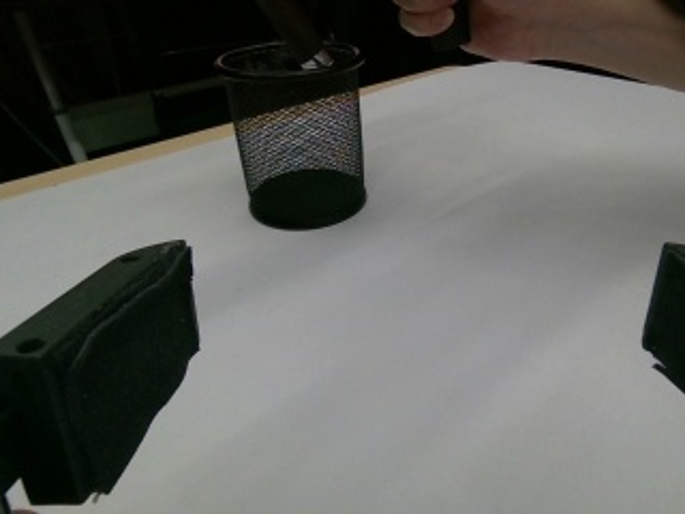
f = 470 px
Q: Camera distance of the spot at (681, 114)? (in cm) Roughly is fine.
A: approximately 47 centimetres
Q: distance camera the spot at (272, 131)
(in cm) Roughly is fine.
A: approximately 28 centimetres
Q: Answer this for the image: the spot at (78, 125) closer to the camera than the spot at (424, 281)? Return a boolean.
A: false
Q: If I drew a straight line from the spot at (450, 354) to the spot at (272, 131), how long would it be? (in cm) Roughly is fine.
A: approximately 17 centimetres
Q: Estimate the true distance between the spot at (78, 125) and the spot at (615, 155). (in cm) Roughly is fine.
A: approximately 156 centimetres
